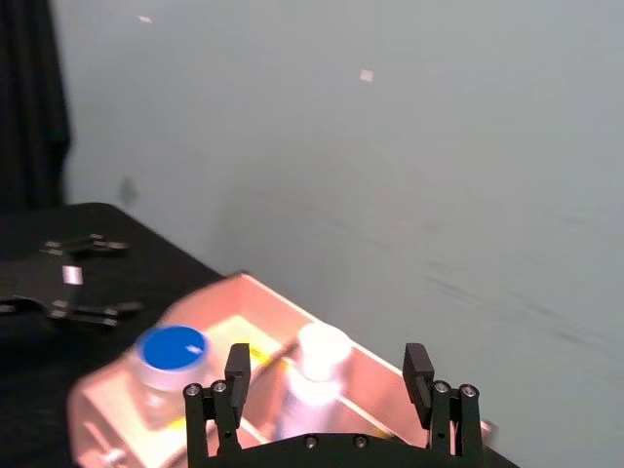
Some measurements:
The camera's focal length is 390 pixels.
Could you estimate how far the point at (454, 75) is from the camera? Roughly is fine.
roughly 386 millimeters

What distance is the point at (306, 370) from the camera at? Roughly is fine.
roughly 262 millimeters

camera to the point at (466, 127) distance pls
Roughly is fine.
roughly 392 millimeters

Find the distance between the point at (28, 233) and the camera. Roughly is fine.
roughly 662 millimeters

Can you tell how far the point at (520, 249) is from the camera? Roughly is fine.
roughly 390 millimeters

